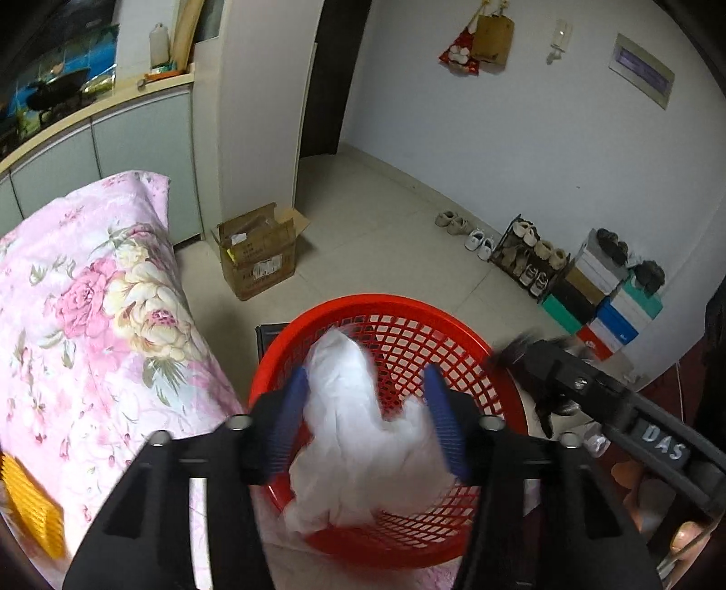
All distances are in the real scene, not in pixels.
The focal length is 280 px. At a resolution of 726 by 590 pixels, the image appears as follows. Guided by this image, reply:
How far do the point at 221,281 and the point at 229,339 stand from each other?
0.911 ft

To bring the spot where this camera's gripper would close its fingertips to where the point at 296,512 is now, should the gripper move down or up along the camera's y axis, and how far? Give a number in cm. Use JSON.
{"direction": "down", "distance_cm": 6.8}

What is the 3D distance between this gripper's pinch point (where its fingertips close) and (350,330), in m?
0.105

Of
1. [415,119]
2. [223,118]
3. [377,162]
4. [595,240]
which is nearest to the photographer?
[223,118]

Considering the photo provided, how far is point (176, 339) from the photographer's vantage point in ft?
0.517

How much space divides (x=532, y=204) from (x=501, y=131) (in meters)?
0.473

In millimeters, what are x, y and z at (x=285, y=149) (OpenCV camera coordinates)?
(-271, -532, 854)

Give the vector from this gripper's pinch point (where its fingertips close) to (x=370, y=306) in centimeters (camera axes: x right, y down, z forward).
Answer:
(0.7, -3.1, 9.7)

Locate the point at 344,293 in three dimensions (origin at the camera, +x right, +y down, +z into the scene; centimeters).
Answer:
(-7.3, -3.3, 112.1)

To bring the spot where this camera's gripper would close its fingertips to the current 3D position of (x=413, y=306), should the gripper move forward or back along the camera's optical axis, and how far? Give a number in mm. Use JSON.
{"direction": "forward", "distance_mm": 105}

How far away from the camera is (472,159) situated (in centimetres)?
149.0

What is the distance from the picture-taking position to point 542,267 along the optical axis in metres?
1.292

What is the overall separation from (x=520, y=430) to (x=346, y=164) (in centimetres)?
214.2

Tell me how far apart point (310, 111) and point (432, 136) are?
0.892 metres

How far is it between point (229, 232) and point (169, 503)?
3.292ft

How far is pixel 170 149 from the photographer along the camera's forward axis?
72.9cm

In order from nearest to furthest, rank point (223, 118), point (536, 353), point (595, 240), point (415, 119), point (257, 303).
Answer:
point (536, 353)
point (223, 118)
point (257, 303)
point (595, 240)
point (415, 119)

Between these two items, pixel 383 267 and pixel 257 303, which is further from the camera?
pixel 383 267

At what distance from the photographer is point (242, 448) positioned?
0.222ft

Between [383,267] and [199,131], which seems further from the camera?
[383,267]

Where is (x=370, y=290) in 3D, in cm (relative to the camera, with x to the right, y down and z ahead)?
(3.3, -4.7, 116.5)

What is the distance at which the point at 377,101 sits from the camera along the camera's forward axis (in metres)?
1.673

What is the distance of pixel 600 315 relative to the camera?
111.6 centimetres

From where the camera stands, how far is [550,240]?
138.3cm

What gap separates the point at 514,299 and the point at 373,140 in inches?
60.34

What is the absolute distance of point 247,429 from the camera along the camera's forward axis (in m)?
0.074

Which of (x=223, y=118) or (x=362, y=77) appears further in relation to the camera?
(x=362, y=77)
